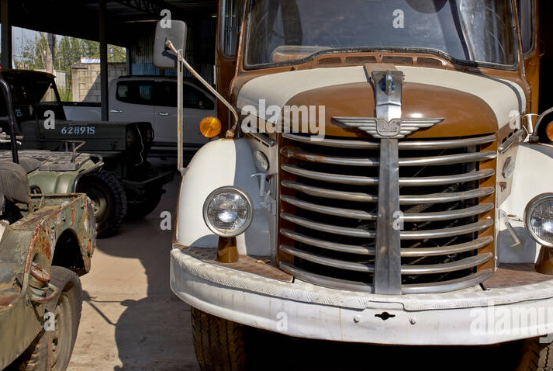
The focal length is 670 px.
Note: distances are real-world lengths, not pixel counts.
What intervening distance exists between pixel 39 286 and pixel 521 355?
2809 mm

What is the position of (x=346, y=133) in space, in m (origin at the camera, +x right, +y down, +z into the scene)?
(0.34, -0.25, 3.27)

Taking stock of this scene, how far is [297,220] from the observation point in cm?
345

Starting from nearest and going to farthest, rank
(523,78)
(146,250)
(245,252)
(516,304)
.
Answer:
(516,304), (245,252), (523,78), (146,250)

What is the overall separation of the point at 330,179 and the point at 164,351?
2.29 metres

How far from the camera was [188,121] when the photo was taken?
14942 mm

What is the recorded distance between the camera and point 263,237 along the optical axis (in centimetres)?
380

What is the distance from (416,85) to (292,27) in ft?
4.60

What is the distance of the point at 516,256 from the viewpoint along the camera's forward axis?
142 inches

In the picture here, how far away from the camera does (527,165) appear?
383 centimetres

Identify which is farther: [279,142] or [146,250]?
[146,250]

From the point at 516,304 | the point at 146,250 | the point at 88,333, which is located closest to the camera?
the point at 516,304

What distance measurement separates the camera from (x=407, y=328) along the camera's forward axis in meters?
3.11

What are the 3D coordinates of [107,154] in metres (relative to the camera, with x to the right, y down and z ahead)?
(-2.32, -0.43, 9.26)

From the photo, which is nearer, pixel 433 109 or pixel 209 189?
pixel 433 109

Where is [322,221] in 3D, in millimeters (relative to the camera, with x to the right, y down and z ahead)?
(235, 183, 3448)

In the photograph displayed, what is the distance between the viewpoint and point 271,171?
379 centimetres

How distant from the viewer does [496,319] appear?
3126 millimetres

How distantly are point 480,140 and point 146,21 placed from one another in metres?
22.5

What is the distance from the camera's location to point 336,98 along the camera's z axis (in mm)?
3364

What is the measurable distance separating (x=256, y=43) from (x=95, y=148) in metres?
5.26

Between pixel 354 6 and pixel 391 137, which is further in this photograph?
pixel 354 6

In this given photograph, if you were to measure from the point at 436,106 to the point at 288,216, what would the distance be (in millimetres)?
938
